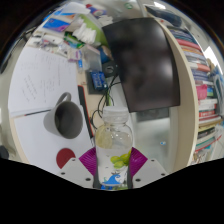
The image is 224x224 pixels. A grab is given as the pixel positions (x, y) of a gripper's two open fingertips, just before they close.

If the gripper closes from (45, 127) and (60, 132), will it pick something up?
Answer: No

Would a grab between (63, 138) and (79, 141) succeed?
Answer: No

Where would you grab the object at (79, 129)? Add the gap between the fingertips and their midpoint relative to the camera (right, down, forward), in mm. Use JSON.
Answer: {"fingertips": [[47, 136], [58, 123]], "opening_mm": 41, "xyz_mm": [-126, 39, 149]}

